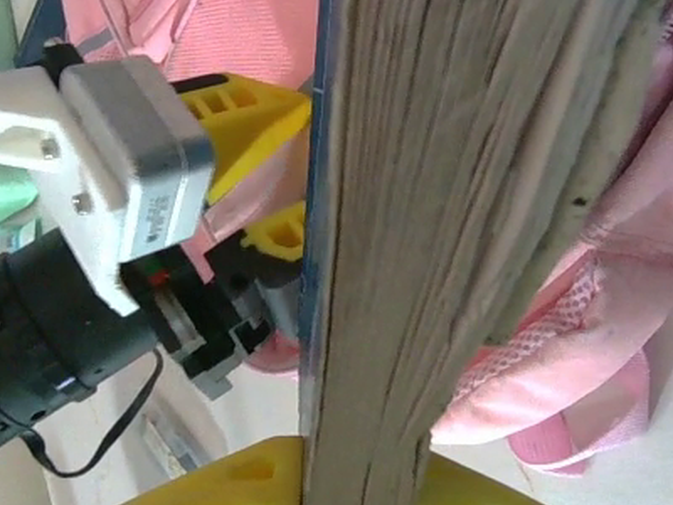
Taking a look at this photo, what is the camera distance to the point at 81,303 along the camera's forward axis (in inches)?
8.53

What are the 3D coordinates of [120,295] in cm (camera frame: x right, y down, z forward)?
(-6.8, 1.3, 20.6)

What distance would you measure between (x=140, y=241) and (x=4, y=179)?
0.55 meters

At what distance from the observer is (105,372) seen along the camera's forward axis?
0.758 ft

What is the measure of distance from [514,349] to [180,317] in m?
0.11

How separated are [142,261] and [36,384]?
5.5cm

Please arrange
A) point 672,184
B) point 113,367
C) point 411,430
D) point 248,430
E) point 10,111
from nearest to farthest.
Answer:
point 411,430 → point 10,111 → point 672,184 → point 113,367 → point 248,430

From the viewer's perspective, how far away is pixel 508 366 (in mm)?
224

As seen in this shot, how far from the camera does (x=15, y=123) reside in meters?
0.16

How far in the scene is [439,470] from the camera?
3.17 inches

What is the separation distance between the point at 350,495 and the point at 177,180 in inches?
4.53

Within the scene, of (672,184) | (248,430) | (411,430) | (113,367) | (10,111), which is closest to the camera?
(411,430)

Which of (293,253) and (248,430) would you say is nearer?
(293,253)

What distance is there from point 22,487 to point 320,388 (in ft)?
2.94

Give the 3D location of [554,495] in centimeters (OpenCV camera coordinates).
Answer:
(9.5, 10.6, 29.0)

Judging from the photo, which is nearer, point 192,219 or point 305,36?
point 192,219

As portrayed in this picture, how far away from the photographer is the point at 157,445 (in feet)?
1.69

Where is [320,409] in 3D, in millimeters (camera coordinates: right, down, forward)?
(-1, 14, 61)

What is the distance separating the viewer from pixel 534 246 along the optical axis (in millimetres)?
61

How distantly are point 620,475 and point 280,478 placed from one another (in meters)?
0.23

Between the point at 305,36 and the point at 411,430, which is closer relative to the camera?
the point at 411,430

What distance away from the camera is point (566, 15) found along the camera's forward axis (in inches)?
2.08

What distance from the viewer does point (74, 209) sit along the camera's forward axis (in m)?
0.17
